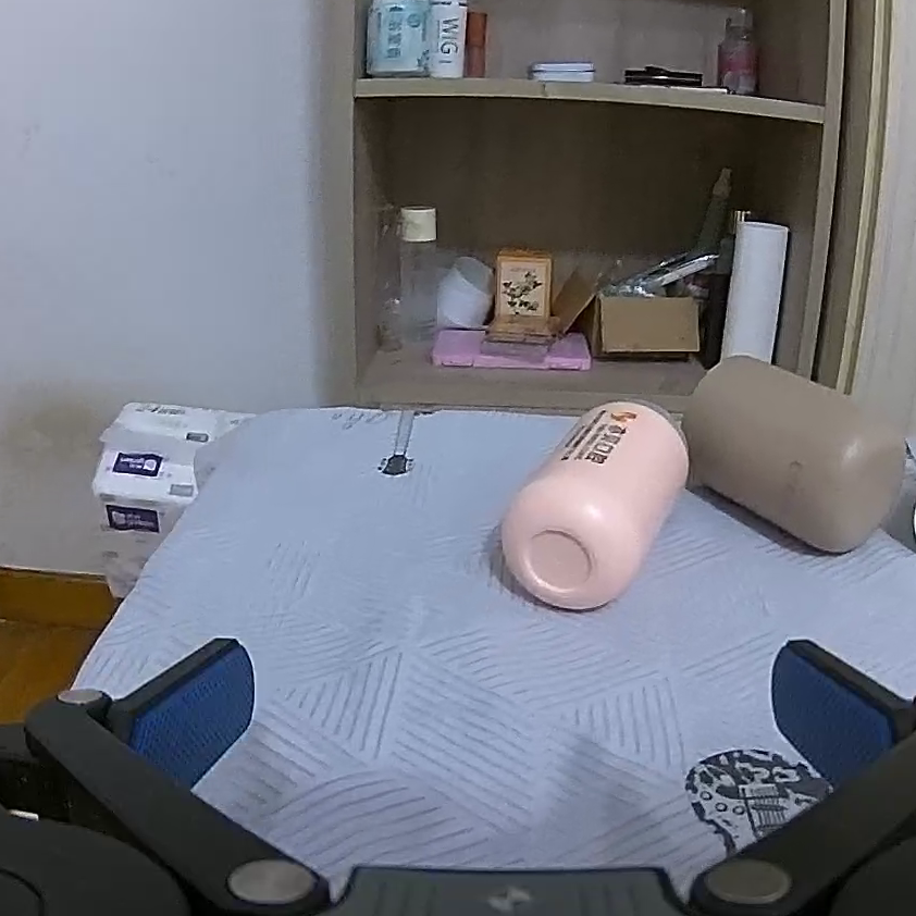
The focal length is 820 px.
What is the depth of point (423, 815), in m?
0.227
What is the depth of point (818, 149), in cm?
72.1
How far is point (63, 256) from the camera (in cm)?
110.1
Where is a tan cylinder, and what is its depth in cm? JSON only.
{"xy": [775, 441], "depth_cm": 37.4}
